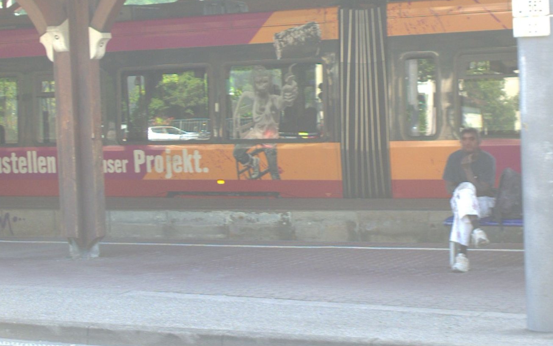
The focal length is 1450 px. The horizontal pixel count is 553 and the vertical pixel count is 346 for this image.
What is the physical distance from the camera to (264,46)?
22.7 meters

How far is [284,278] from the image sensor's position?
12873 mm

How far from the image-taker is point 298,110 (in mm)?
22541

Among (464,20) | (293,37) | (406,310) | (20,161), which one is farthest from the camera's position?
(20,161)

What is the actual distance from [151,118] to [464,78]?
18.3ft

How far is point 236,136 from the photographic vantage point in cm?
2295

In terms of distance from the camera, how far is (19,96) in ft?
87.0

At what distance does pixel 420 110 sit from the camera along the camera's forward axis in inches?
847

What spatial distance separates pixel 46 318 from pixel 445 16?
11966 millimetres

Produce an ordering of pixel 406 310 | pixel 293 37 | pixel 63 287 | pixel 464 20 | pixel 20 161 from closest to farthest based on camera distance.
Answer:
pixel 406 310 → pixel 63 287 → pixel 464 20 → pixel 293 37 → pixel 20 161

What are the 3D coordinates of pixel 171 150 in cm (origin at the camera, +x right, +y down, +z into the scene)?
(-173, -36, 2372)

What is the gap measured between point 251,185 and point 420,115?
3.09 m

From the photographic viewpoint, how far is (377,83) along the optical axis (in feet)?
71.6

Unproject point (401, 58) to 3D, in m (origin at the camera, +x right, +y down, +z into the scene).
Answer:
(1.86, -1.70, 21.64)

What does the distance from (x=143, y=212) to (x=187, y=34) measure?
3.49m

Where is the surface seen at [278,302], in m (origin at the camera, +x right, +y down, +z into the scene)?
(0.01, 1.00, 11.23)

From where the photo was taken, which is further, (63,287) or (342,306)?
(63,287)

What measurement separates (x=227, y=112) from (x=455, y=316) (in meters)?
12.8

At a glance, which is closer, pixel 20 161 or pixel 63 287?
pixel 63 287

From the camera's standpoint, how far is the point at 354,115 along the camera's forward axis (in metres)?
22.0

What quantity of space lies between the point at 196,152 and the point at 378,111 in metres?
3.33

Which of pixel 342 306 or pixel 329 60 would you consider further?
pixel 329 60

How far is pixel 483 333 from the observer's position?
31.8 feet
